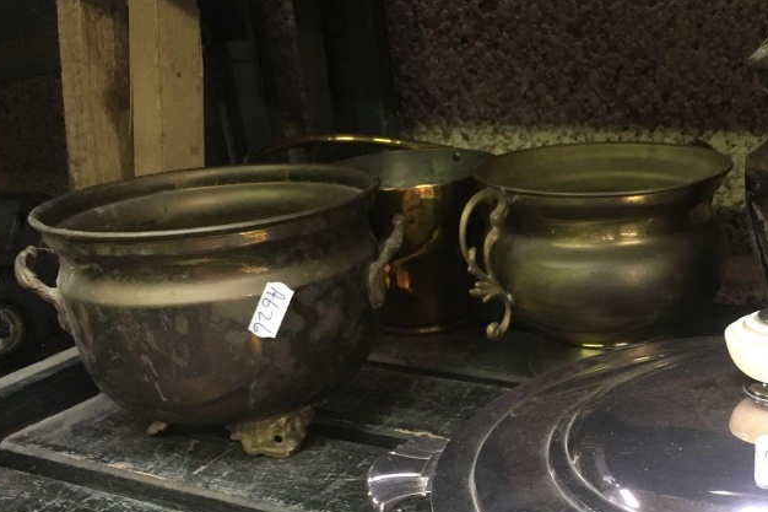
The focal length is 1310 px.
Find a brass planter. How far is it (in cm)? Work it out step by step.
Pixel: (211, 291)
Opposite edges: (20, 280), (380, 298)
Span in the image = sqrt((380 - 20)**2 + (298 - 280)**2) = 360 px
True span ~ 18.5 cm
Distance = focal length * true span / span in the image = 1310 * 18.5 / 360 = 67.3 cm
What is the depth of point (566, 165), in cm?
82.6
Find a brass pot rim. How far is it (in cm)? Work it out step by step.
Pixel: (195, 181)
Opposite edges: (28, 220), (377, 181)
Span in the image = sqrt((377 - 28)**2 + (220 - 181)**2) = 351 px
True span ~ 19.4 cm
Distance = focal length * true span / span in the image = 1310 * 19.4 / 351 = 72.4 cm
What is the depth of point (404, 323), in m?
0.88
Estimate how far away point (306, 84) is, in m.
0.94
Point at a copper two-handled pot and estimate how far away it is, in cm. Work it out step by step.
Pixel: (596, 238)
Opposite edges: (466, 256), (714, 224)
Span in the image = sqrt((714 - 466)**2 + (256 - 224)**2) = 250 px
True span ~ 14.3 cm
Distance = focal length * true span / span in the image = 1310 * 14.3 / 250 = 74.9 cm
